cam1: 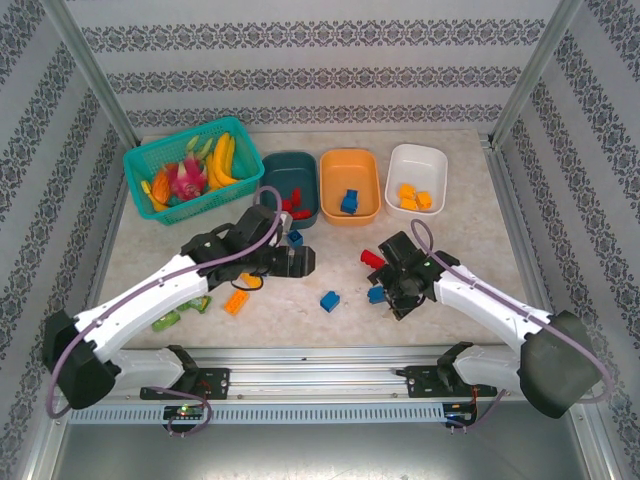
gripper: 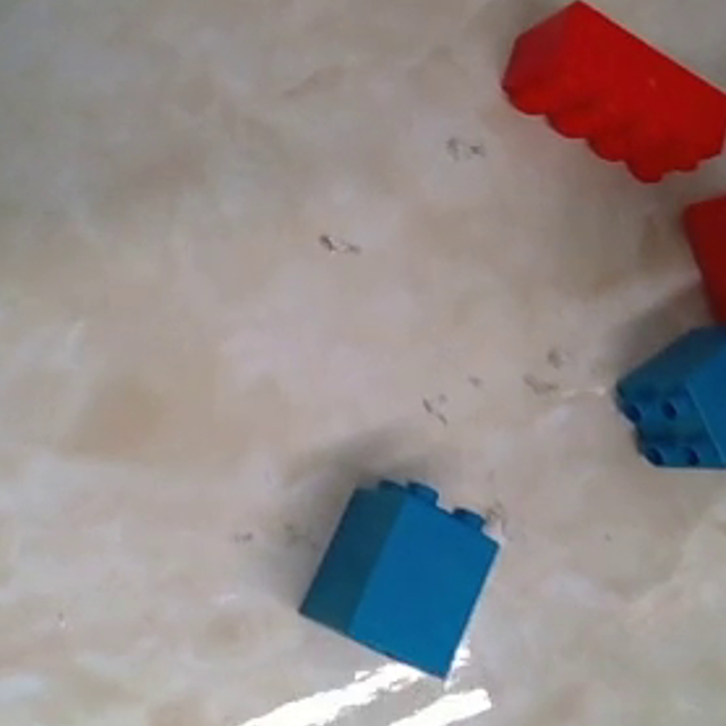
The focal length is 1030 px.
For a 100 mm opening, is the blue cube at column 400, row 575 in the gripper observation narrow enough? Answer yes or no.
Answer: Yes.
